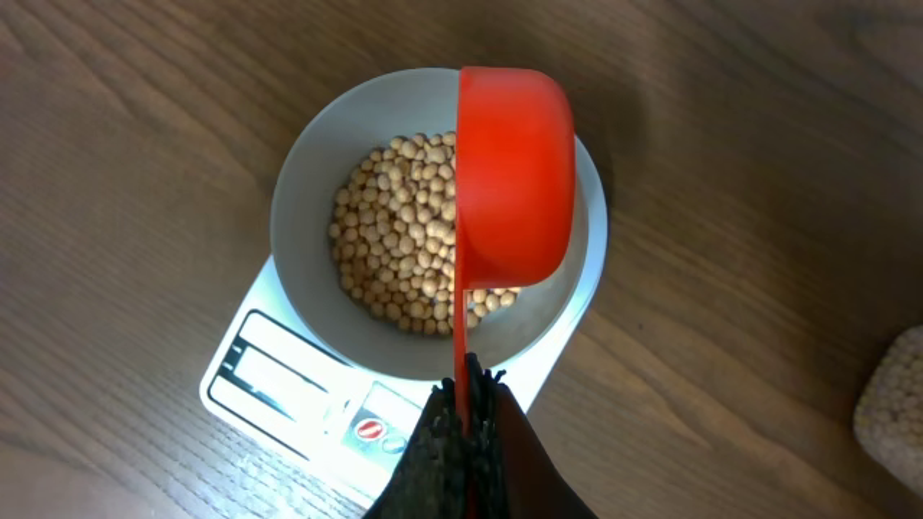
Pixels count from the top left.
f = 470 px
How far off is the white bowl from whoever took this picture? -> 194 mm
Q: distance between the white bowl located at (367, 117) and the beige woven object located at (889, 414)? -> 284 mm
